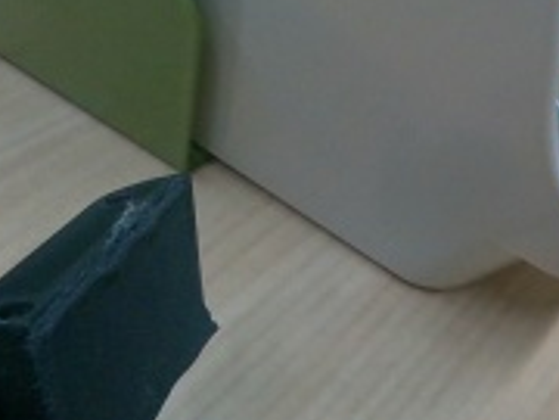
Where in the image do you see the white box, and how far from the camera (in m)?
[408,54], 0.122 m

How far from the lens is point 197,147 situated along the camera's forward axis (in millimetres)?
216

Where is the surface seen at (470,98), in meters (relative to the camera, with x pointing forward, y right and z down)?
(0.117, 0.034, -0.020)

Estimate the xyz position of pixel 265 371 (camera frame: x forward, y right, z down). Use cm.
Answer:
(16.9, -0.3, 3.9)

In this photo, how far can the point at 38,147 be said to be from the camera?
0.788ft

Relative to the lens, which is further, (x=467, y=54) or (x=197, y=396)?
(x=197, y=396)

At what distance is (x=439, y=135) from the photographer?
0.131 metres

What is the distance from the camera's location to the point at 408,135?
0.138 metres

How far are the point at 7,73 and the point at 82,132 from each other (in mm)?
52

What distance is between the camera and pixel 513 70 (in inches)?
4.14

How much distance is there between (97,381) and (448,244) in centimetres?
9.6

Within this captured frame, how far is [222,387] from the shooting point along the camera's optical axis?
0.550ft

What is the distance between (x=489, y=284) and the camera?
17.5 cm

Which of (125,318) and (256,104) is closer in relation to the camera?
(125,318)

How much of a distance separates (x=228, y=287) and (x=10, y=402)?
4.63 inches

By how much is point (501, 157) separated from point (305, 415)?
0.077 meters

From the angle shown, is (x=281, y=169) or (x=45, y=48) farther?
(x=45, y=48)

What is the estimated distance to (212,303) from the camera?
185 millimetres
